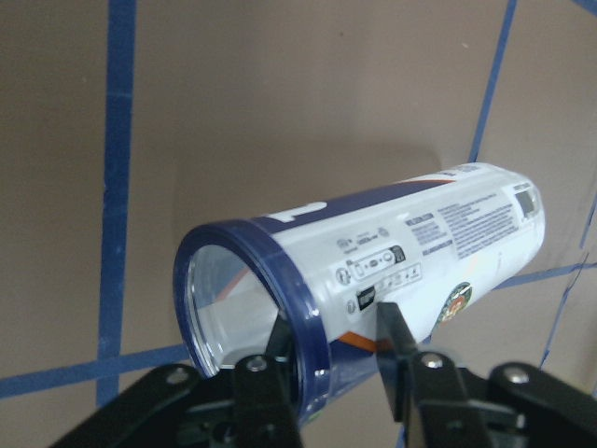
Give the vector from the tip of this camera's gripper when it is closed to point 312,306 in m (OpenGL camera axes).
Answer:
(-0.009, 0.013, 0.029)

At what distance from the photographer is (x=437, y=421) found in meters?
0.08

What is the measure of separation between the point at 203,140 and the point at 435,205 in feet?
0.34

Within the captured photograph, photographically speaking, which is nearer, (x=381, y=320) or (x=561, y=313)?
(x=381, y=320)

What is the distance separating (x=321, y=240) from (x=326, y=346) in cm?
3.4

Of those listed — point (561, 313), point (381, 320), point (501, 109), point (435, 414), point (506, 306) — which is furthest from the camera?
point (561, 313)

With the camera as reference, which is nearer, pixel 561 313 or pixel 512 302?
pixel 512 302

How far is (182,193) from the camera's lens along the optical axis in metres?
0.20

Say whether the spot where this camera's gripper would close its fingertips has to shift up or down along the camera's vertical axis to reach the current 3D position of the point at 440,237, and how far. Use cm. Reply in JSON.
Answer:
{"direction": "up", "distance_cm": 3.3}

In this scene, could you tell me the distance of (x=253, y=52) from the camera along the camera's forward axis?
0.20 meters

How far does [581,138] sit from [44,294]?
0.44m

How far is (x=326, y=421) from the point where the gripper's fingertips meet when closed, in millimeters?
181

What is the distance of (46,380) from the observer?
0.19m

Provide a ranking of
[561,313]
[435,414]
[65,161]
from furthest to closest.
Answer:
[561,313], [65,161], [435,414]

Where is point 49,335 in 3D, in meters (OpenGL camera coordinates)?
(-0.107, -0.047, -0.182)

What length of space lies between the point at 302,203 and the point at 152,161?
84 millimetres

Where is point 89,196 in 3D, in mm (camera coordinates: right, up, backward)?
(-87, 10, -174)

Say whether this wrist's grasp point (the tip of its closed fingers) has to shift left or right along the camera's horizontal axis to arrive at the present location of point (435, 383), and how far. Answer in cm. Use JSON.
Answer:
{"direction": "right", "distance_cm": 1.9}

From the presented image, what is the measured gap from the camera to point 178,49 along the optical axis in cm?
17.7

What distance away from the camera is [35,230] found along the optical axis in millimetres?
167

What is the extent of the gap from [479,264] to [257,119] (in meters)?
0.12

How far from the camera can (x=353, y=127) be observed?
0.792 ft

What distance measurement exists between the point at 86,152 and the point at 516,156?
31.0cm

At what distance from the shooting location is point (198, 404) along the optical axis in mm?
98

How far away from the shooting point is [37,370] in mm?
183

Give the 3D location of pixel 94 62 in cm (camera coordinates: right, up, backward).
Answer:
(-7.8, 5.9, -16.1)

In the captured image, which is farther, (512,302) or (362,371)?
(512,302)
